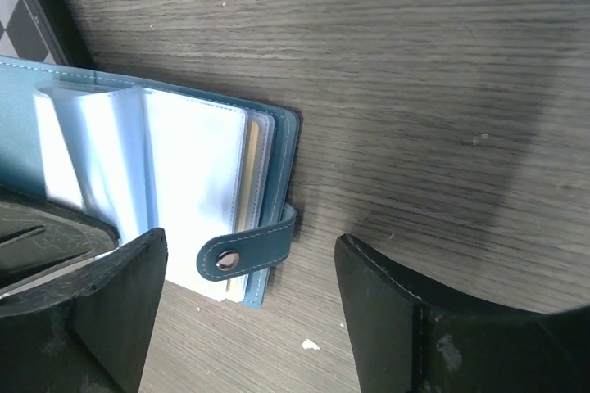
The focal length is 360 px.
Is the round metal snap near (228, 259) or the blue wallet near (3, 79) located farther from the gripper's fingertips?
A. the round metal snap
B. the blue wallet
-> B. the blue wallet
From the camera's view, to reach the strap near (256, 246), which way must the blue wallet near (3, 79) travel horizontally?
A. right
B. left
-> A. right
On screen, is the blue wallet near (3, 79) positioned down or up compared with the strap near (256, 246)?
A. down
B. up
-> B. up
